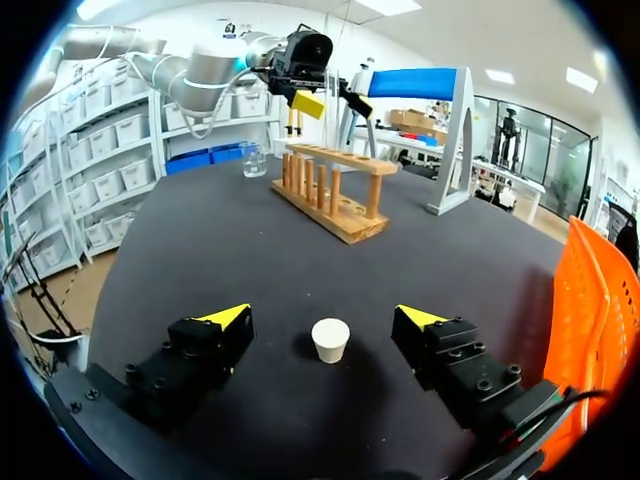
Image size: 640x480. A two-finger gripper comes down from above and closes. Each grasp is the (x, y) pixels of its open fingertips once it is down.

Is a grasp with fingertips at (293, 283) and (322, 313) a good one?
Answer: No

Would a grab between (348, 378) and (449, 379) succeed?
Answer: No

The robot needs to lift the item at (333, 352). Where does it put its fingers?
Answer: [[296, 345], [362, 348]]

